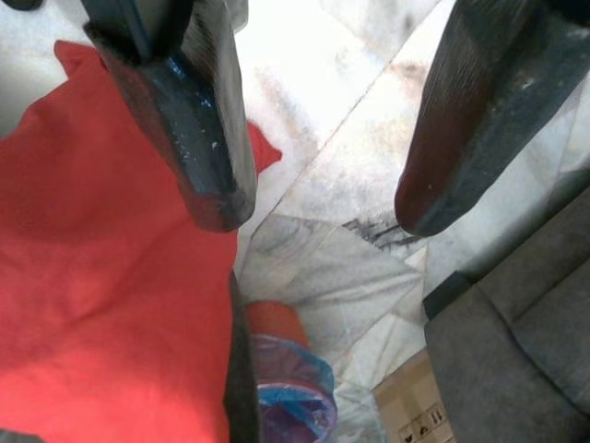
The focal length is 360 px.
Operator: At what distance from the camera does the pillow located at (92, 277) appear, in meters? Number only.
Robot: 0.290
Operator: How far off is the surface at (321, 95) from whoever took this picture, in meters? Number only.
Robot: 0.649
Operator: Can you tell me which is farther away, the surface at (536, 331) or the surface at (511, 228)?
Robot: surface at (511, 228)
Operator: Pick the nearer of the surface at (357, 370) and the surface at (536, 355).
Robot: surface at (536, 355)
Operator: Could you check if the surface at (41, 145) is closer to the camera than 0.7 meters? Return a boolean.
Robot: true
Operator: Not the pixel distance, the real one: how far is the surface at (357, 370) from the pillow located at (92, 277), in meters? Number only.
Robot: 0.933
